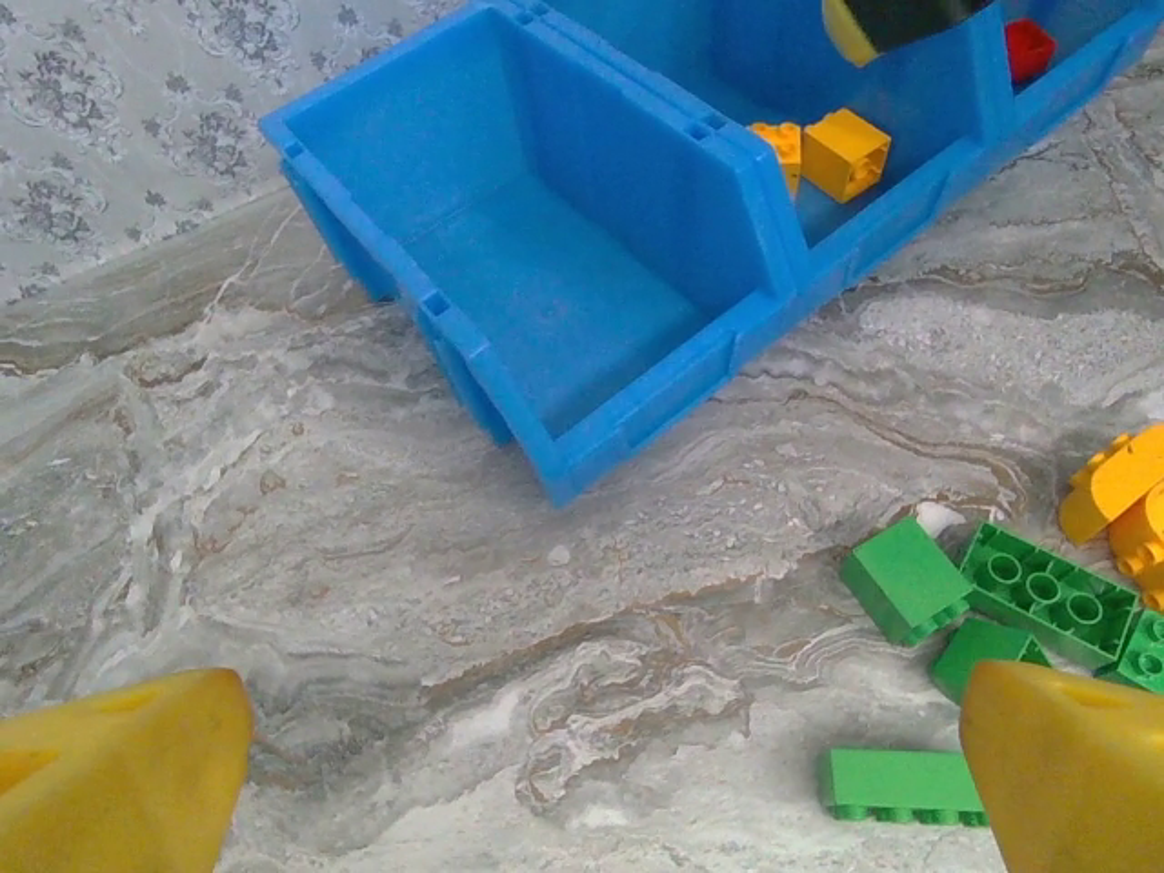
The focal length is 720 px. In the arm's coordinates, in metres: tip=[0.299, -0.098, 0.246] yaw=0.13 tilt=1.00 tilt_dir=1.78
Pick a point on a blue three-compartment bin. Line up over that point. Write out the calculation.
Blue three-compartment bin: at (542, 173)
Where the gripper would land: (669, 819)
Offset right in the picture: about -0.060 m
Offset up in the picture: about 0.371 m
Picture right, in the arm's axes = (cos(yaw), sin(yaw)) = (cos(0.13), sin(0.13)) = (0.992, 0.130)
Picture up, in the arm's axes = (-sin(yaw), cos(yaw)) = (-0.130, 0.992)
Move = offset right * picture right + offset up * picture up = -0.060 * (0.992, 0.130) + 0.371 * (-0.130, 0.992) = (-0.108, 0.360) m
Goal = tip + move = (0.299, -0.098) + (-0.108, 0.360) = (0.191, 0.262) m
Length of the move = sqrt((-0.108)^2 + 0.360^2) = 0.376 m
Lined up before the move (within 0.02 m)? 0.376 >= 0.02, so no
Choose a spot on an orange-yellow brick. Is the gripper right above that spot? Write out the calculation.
Orange-yellow brick: at (1121, 473)
Where the gripper would land: (669, 819)
Offset right in the picture: about 0.201 m
Offset up in the picture: about 0.127 m
Picture right, in the arm's axes = (cos(yaw), sin(yaw)) = (cos(0.13), sin(0.13)) = (0.992, 0.130)
Picture up, in the arm's axes = (-sin(yaw), cos(yaw)) = (-0.130, 0.992)
Move = offset right * picture right + offset up * picture up = 0.201 * (0.992, 0.130) + 0.127 * (-0.130, 0.992) = (0.183, 0.152) m
Goal = tip + move = (0.299, -0.098) + (0.183, 0.152) = (0.482, 0.054) m
Length of the move = sqrt(0.183^2 + 0.152^2) = 0.238 m
Lined up (within 0.02 m)? 0.238 >= 0.02, so no
